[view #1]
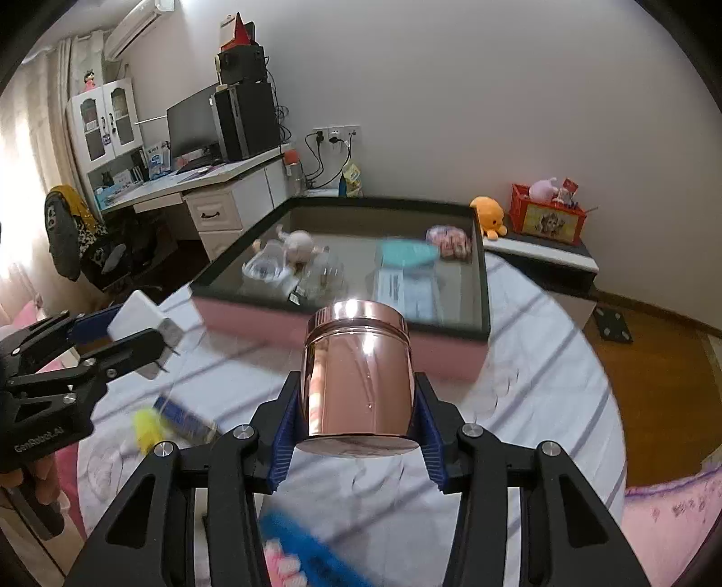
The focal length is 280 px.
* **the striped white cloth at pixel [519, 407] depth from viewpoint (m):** 0.178
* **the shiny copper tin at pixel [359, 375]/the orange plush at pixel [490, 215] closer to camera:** shiny copper tin
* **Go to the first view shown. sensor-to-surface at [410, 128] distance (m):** 1.042
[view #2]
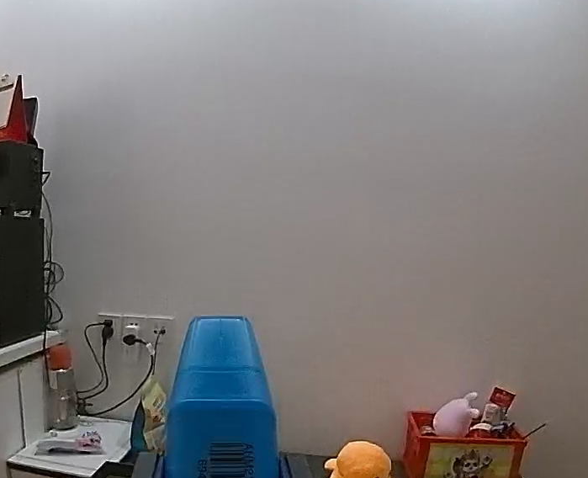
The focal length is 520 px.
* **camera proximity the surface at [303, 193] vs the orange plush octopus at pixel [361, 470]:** orange plush octopus at pixel [361, 470]
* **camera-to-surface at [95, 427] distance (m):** 1.416
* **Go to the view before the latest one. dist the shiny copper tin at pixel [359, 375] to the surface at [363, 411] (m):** 0.012
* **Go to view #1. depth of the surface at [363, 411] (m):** 0.079
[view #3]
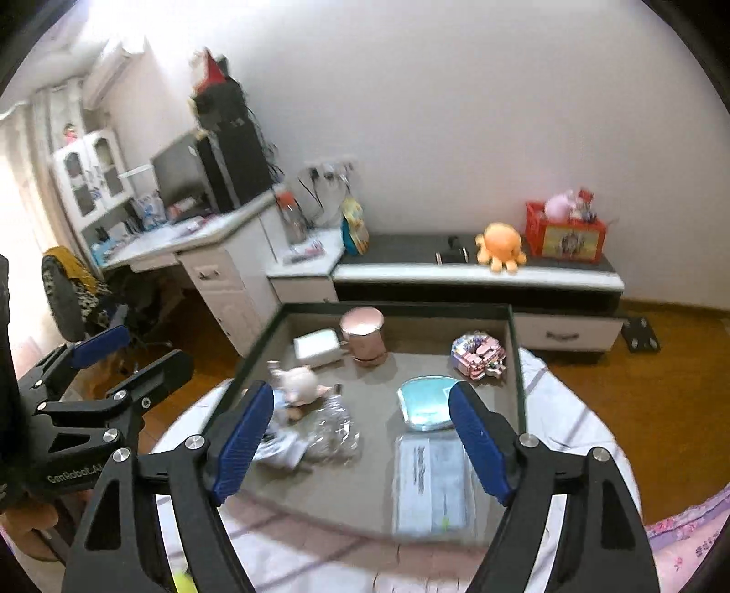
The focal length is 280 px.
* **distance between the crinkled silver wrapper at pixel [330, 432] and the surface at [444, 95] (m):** 1.158
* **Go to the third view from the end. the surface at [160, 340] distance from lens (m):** 0.124
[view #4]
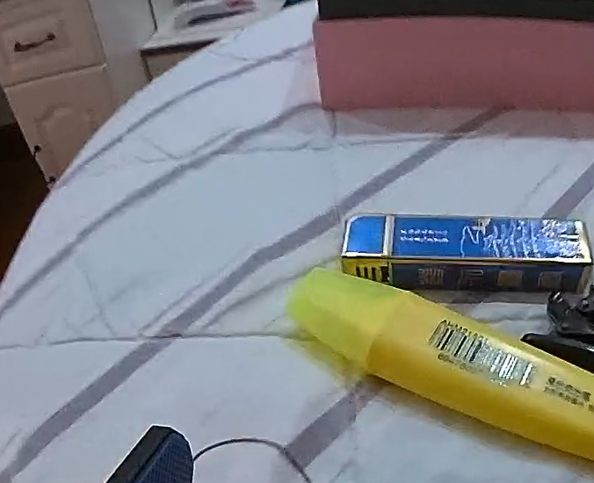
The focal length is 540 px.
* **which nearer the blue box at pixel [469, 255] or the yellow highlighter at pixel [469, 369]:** yellow highlighter
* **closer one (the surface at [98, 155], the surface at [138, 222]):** surface at [138, 222]
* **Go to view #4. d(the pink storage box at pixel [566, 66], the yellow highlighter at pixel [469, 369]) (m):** 0.164
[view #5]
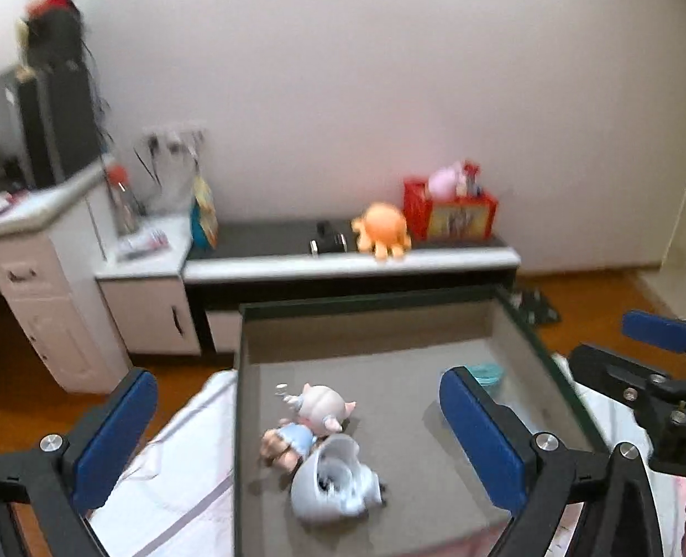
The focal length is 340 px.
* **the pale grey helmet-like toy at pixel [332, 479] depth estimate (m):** 0.191
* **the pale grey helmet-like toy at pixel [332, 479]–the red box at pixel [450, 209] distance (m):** 1.107
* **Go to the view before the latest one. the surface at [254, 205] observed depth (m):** 0.205
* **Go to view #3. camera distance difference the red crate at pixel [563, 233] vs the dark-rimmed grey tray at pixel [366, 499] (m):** 0.620
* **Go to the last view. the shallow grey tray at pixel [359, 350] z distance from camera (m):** 0.340
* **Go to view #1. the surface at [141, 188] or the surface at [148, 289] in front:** surface at [141, 188]
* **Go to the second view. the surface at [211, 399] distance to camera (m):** 0.102
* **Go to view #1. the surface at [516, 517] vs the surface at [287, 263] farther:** surface at [287, 263]
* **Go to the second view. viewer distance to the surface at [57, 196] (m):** 1.548
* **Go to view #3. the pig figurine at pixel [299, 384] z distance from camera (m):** 0.270
